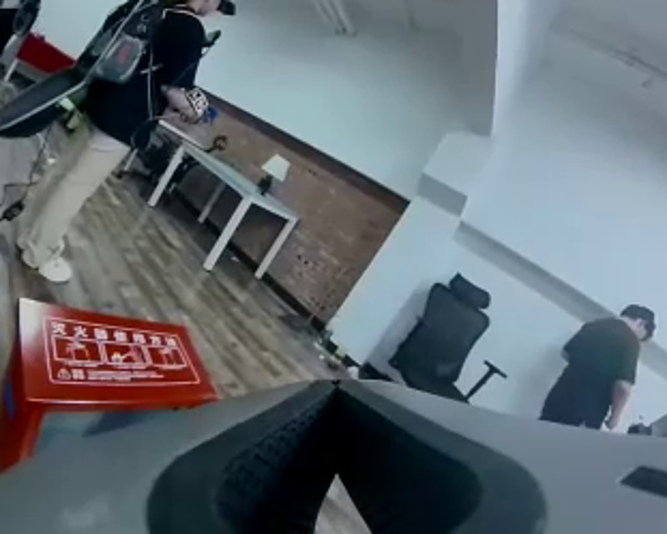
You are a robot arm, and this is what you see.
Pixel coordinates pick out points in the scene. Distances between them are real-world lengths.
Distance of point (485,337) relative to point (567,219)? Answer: 1.07 meters
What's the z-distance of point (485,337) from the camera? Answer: 2.35 meters
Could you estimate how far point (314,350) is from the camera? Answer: 2.53 meters
